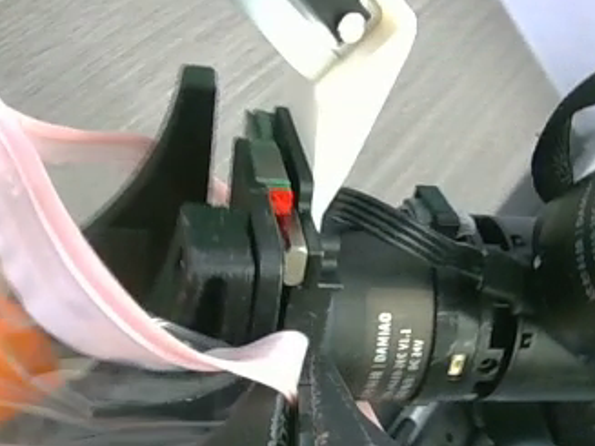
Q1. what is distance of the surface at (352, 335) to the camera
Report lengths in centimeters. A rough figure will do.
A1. around 18 cm

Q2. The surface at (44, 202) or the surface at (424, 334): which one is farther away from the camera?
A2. the surface at (424, 334)

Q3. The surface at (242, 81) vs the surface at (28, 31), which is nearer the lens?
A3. the surface at (28, 31)

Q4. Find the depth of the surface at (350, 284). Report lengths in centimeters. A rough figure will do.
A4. around 18 cm

